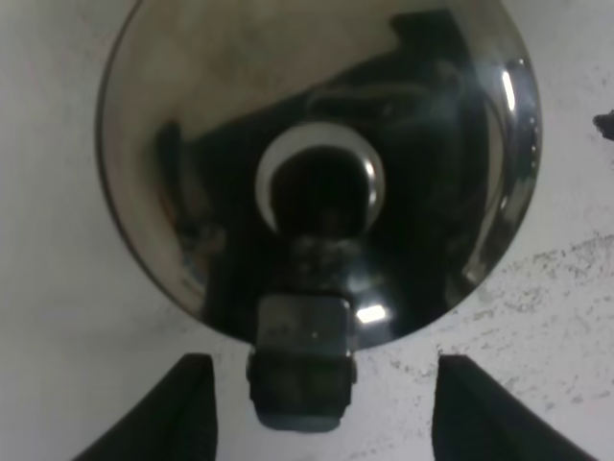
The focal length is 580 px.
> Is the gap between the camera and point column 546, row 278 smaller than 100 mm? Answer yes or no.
no
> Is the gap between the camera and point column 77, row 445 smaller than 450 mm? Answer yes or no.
yes
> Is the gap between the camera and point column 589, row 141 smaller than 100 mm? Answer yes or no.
no
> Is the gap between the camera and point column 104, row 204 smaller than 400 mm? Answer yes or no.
yes
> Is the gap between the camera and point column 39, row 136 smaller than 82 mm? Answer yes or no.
no
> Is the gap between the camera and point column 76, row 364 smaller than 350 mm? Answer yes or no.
yes
